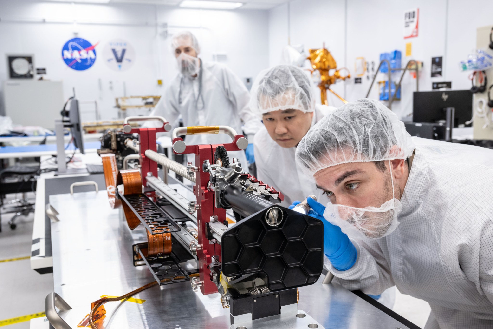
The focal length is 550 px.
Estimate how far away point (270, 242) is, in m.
0.784
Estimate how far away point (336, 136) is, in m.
0.987
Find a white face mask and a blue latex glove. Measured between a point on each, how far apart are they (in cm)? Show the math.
White face mask: at (366, 218), depth ≈ 100.1 cm
Blue latex glove: at (334, 240), depth ≈ 101.5 cm
Gap across the image ≈ 6.8 cm
Depth gap = 101.5 − 100.1 = 1.4 cm
Distance = √(gap across the image² + depth gap²) = √(6.8² + 1.4²) = 6.9 cm
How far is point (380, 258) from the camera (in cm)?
112.0
